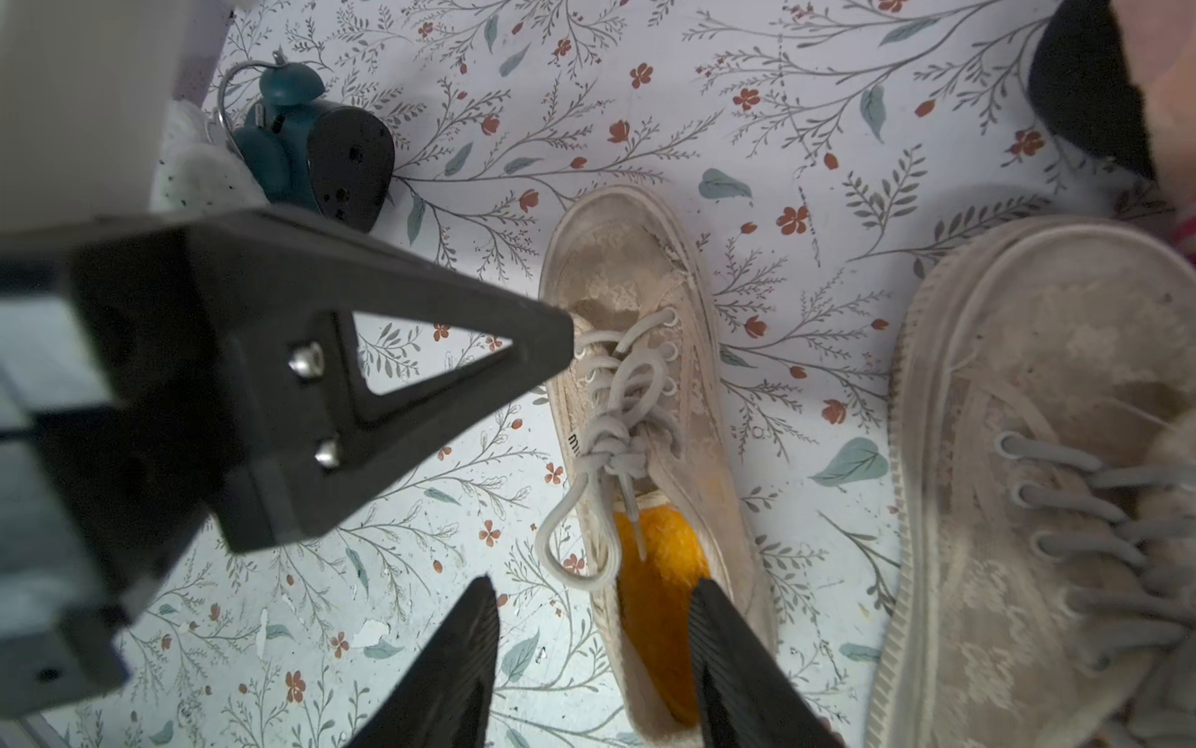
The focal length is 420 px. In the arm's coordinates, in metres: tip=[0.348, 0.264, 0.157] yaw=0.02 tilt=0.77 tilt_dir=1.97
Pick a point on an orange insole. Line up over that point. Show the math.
Orange insole: pixel (653, 569)
Spot straight below the gripper: (663, 549)
Offset right in the picture ≈ -0.004 m
Offset up in the picture ≈ -0.008 m
Picture right, in the arm's axes = (cos(yaw), sin(yaw)) = (cos(0.02), sin(0.02)) = (1.000, 0.020)
Picture up, in the arm's axes = (-sin(yaw), cos(yaw)) = (-0.020, 1.000)
Move = offset right * picture right + offset up * picture up = -0.004 * (1.000, 0.020) + (-0.008) * (-0.020, 1.000) = (-0.004, -0.008) m
Goal = tip + move = (0.348, 0.264) + (-0.004, -0.008) = (0.344, 0.256) m
Length of the move = sqrt((-0.004)^2 + (-0.008)^2) = 0.009 m
Lined up to begin with (within 0.02 m)? 0.009 < 0.02, so yes
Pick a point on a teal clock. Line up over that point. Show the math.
Teal clock: pixel (284, 148)
Spot straight below the gripper: (663, 549)
Offset right in the picture ≈ -0.234 m
Offset up in the picture ≈ 0.216 m
Picture right, in the arm's axes = (cos(yaw), sin(yaw)) = (cos(0.02), sin(0.02)) = (1.000, 0.020)
Picture up, in the arm's axes = (-sin(yaw), cos(yaw)) = (-0.020, 1.000)
Move = offset right * picture right + offset up * picture up = -0.234 * (1.000, 0.020) + 0.216 * (-0.020, 1.000) = (-0.238, 0.211) m
Goal = tip + move = (0.348, 0.264) + (-0.238, 0.211) = (0.110, 0.475) m
Length of the move = sqrt((-0.238)^2 + 0.211^2) = 0.318 m
Lined up to begin with (within 0.02 m)? 0.318 >= 0.02, so no
